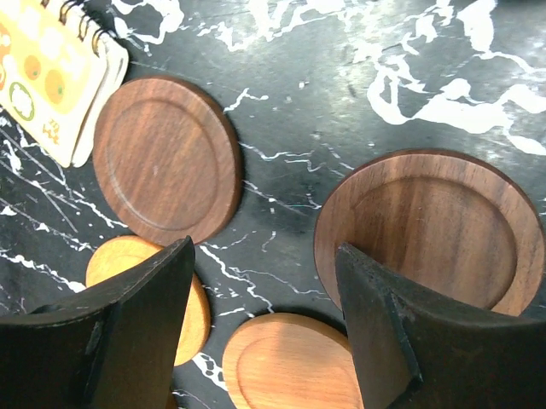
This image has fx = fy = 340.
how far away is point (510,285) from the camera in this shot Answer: 13.0 cm
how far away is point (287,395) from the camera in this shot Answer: 18.7 cm
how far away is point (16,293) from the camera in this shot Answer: 26.4 cm
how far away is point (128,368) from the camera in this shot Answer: 8.2 cm
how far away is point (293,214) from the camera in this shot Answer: 16.1 cm
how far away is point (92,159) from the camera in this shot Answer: 19.7 cm
